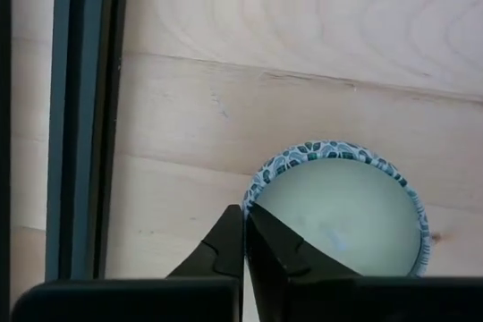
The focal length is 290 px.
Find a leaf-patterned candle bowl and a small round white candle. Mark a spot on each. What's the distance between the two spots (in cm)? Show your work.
Leaf-patterned candle bowl: pixel (316, 150), depth ≈ 11.0 cm
Small round white candle: pixel (344, 205), depth ≈ 11.8 cm
Difference across the image ≈ 2.6 cm
Depth difference = 11.8 - 11.0 = 0.8 cm
Straight-line distance = √(difference across the image² + depth difference²) = √(2.6² + 0.8²) = 2.7 cm
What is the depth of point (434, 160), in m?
0.117
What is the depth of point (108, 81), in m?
0.125
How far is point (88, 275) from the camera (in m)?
0.137
